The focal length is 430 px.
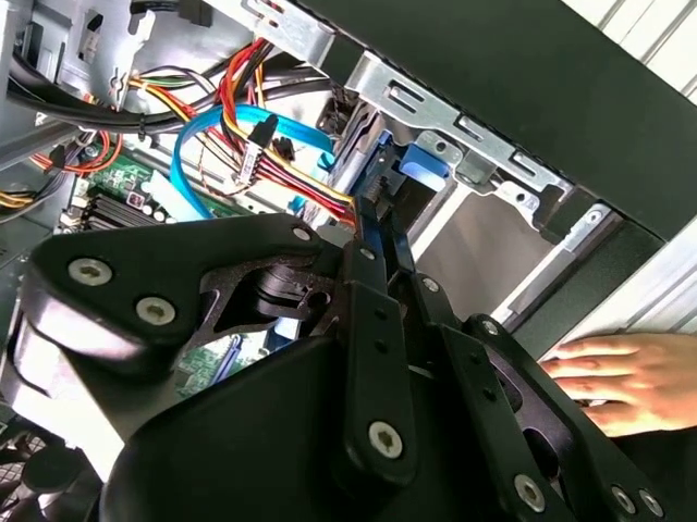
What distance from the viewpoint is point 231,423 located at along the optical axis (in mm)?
64

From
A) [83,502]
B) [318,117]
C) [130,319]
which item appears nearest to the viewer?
[130,319]

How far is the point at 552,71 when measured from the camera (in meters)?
0.122

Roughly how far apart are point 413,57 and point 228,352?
12.89 inches

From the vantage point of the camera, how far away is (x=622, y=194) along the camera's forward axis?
13.9 centimetres

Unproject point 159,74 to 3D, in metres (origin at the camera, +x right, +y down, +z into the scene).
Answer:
(-0.116, -0.114, 0.264)

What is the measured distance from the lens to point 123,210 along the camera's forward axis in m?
0.312

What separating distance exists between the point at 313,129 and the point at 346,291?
0.394 feet

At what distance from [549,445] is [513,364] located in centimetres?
2.0

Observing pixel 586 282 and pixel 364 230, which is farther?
pixel 586 282

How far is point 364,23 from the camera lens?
0.118 m

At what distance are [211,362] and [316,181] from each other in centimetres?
29.2

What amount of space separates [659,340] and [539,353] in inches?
11.40

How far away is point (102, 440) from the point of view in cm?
6.4

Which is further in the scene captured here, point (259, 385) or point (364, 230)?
point (364, 230)

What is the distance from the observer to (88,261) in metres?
0.072

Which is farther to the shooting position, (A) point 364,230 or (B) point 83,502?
(B) point 83,502

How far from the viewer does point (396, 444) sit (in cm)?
6.4

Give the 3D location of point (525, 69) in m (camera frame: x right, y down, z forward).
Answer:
(0.051, -0.054, 0.122)

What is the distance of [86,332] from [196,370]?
363mm

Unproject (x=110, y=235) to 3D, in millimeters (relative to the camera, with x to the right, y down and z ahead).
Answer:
(-44, -4, 79)

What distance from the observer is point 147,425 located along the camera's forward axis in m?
0.060

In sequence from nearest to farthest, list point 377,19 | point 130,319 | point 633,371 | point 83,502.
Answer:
1. point 130,319
2. point 377,19
3. point 83,502
4. point 633,371
